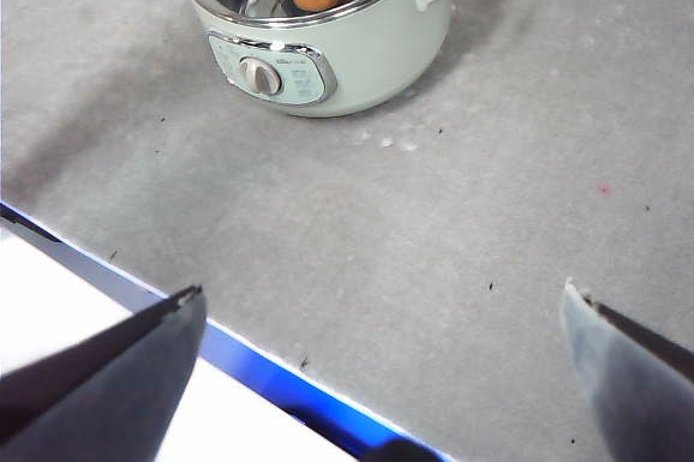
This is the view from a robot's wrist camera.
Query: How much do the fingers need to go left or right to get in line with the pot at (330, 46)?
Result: Roughly 5 centimeters to the left for the pot at (330, 46).
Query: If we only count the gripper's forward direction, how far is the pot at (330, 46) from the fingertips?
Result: Approximately 35 centimeters.
